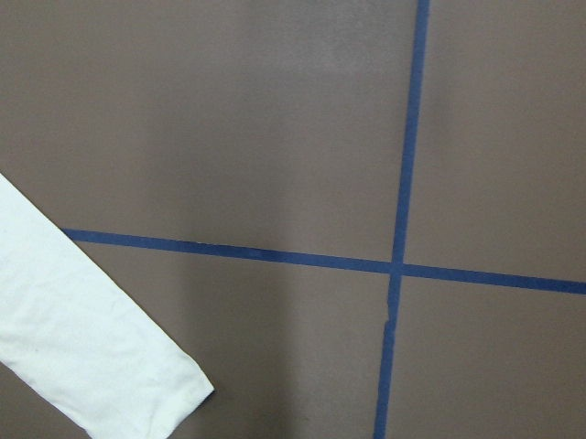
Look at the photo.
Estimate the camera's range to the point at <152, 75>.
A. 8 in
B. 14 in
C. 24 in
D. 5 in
B
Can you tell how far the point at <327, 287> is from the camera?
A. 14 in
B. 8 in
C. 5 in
A
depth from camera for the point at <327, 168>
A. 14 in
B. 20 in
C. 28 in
A
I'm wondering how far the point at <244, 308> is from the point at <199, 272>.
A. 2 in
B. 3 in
A
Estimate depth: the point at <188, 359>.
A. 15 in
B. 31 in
A
